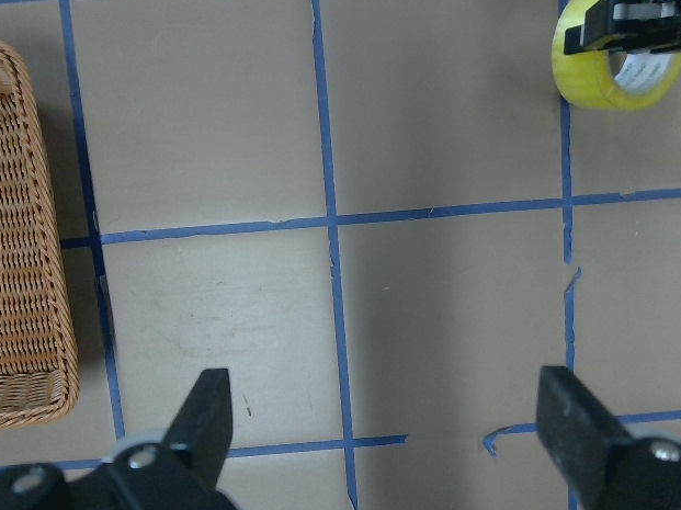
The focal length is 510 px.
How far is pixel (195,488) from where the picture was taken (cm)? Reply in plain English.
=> Along the camera's viewing axis, pixel (195,488) is 8.5 centimeters out.
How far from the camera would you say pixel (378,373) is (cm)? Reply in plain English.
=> Looking through the camera, pixel (378,373) is about 53.8 centimeters away.
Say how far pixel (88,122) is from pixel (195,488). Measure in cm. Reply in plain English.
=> The actual distance between pixel (88,122) and pixel (195,488) is close to 50.2 centimeters.
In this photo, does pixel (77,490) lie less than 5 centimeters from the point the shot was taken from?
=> No.
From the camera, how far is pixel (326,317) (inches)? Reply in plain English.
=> The distance between the lens and pixel (326,317) is 20.9 inches.
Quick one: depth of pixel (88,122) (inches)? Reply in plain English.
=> Relative to the camera, pixel (88,122) sits at a depth of 19.8 inches.
